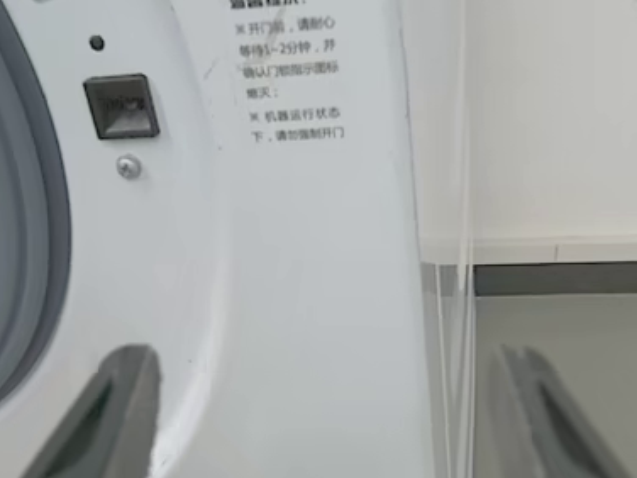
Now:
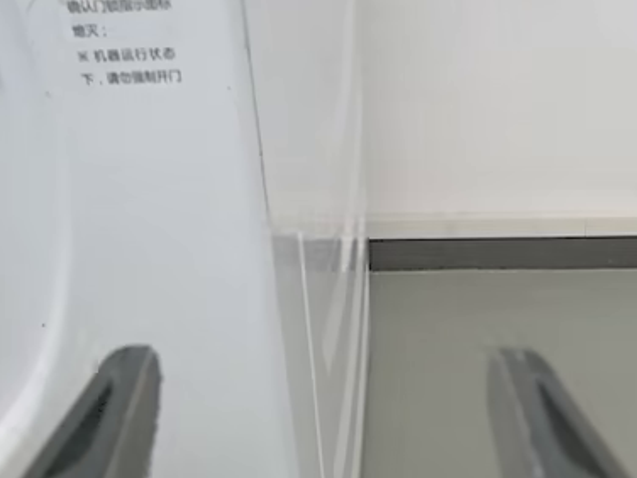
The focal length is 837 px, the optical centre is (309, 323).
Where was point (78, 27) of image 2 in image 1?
[252, 90]
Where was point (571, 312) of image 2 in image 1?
out of view
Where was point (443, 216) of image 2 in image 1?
[547, 240]
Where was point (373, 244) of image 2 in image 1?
[479, 270]
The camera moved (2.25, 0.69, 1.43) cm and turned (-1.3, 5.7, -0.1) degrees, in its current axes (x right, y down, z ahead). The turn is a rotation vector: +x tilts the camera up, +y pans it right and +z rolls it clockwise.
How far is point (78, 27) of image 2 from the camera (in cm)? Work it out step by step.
Match in image 1: (252, 90)
Lens distortion: small
Without the rotation = (252, 90) rotated by (1.3, -5.7, 0.1) degrees = (167, 66)
Disparity in x = 167 - 78 = 89 px
Pixels from centre = 167 - 309 = -142 px
Depth = (focal length * move right - pixels from centre * move ahead) / disparity = (837 * 2.25 - (-142) * 1.43) / 89 = (1883.25 - (-203.06)) / 89 = 2086.31 / 89 = 23.4 cm
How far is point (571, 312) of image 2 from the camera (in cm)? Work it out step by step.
Match in image 1: out of view, so can't triangulate
Depth by eye ~ 90.2 cm
